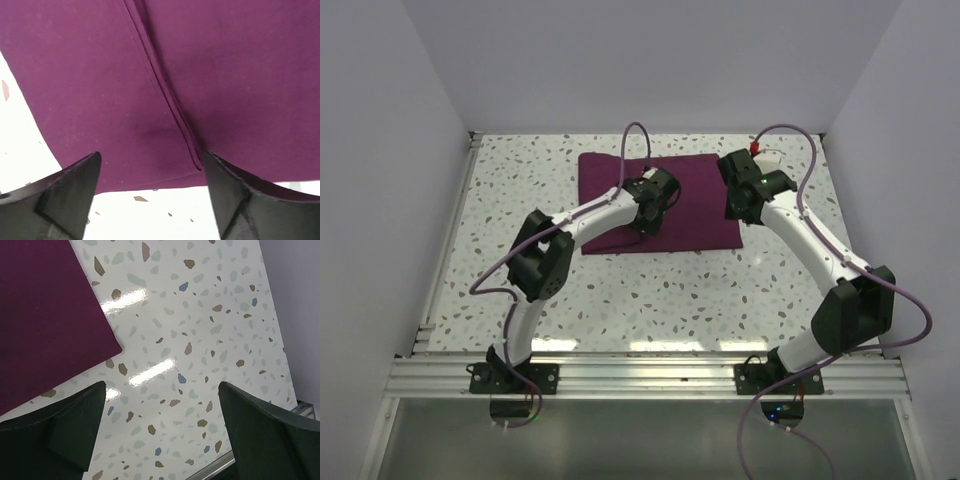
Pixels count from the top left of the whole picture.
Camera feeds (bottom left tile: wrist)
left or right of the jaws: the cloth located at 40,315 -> left
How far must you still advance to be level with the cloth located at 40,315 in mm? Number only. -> 137
